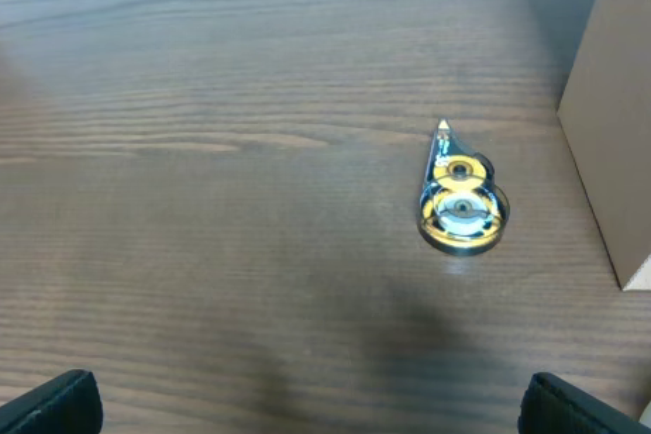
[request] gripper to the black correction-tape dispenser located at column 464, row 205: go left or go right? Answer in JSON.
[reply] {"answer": "right"}
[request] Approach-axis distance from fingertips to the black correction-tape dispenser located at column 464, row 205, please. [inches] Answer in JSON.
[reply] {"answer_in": 6.2}
